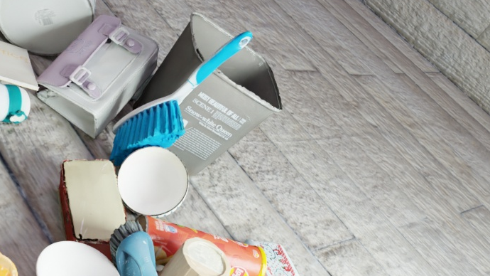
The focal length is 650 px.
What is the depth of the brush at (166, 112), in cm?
105.3
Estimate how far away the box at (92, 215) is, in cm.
95.5
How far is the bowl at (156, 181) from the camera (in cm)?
107.3
